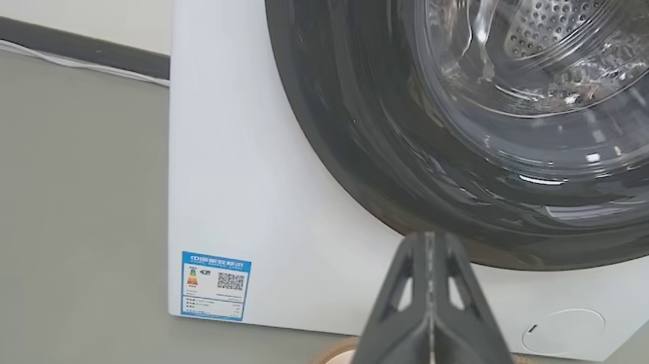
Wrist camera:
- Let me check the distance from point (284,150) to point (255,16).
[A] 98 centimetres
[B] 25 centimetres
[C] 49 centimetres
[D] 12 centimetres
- D
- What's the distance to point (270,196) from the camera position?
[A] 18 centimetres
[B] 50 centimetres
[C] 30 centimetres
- B
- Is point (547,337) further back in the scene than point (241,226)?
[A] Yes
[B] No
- A
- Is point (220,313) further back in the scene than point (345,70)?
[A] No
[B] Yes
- B
